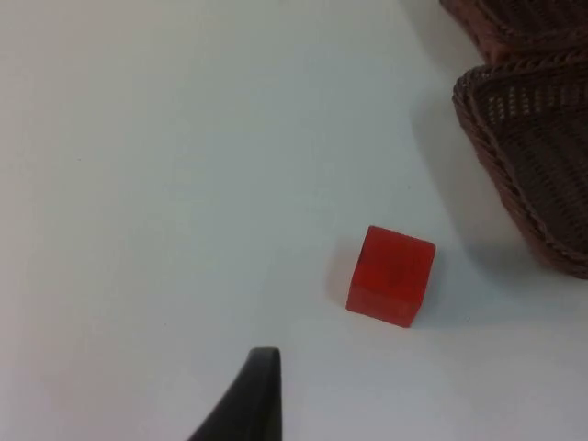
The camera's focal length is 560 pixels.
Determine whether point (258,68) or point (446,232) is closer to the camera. point (446,232)
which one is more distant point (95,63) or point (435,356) point (95,63)
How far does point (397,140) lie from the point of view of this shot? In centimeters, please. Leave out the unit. 50.5
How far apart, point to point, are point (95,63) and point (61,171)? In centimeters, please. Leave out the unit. 12.9
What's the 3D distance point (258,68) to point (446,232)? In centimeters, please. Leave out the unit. 24.4
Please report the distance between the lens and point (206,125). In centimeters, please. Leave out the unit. 51.5
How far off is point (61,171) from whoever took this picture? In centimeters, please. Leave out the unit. 48.9
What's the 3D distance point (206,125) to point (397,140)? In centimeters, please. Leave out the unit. 17.3
